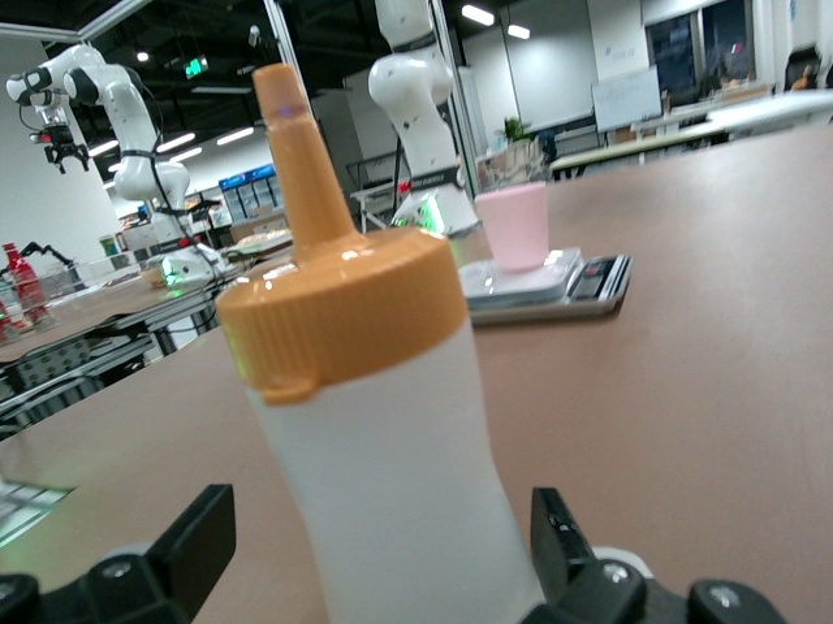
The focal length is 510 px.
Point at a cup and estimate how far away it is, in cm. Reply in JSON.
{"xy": [513, 213], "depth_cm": 51.3}
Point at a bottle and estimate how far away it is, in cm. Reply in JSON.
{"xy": [352, 341], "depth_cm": 11.2}
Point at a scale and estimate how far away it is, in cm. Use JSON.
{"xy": [574, 286], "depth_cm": 49.8}
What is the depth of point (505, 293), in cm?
48.9
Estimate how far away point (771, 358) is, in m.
0.322
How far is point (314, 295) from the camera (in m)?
0.110
